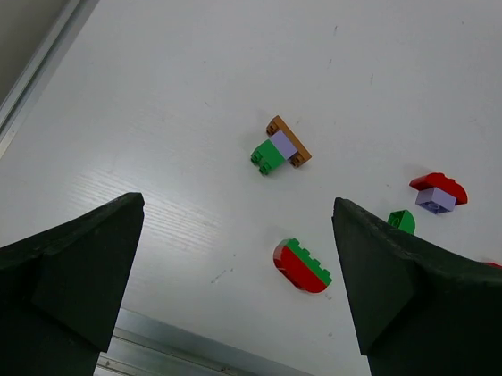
Would a small pan to the left move the green lego @ [402, 220] closer to the edge of the picture?
Answer:
yes
Which way should the camera pan to bring the purple brick @ [433, 199] to the centre of the view, left or right?
Answer:
right
Would nudging the camera rightward bring the purple brick @ [433, 199] closer to the middle of the view?
Answer:
yes
